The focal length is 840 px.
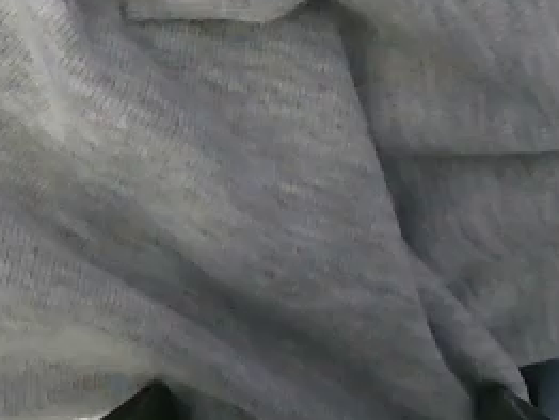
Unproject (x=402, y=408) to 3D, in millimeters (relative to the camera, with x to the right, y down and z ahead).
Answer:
(19, 32, 130)

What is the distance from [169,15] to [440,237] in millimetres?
50

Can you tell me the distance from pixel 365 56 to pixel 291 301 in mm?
37

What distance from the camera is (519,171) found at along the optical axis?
0.122 meters

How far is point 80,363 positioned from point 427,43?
68 mm

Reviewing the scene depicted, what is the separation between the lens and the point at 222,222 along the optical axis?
116mm

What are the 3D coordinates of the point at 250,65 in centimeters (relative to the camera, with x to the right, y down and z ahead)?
(-0.4, -2.0, 11.9)

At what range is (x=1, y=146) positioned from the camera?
0.378ft

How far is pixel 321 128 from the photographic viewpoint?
0.388ft

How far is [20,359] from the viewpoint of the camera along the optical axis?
12.3cm

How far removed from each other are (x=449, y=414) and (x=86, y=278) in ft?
0.195

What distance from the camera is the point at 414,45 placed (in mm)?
117

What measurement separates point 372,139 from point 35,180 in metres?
0.047

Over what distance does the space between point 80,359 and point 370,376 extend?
0.044m

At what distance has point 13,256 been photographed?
11.4cm

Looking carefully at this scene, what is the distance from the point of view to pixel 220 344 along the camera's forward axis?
0.123 metres

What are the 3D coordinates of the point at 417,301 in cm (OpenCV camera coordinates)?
(2.0, 1.4, 12.2)

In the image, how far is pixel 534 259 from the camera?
124mm
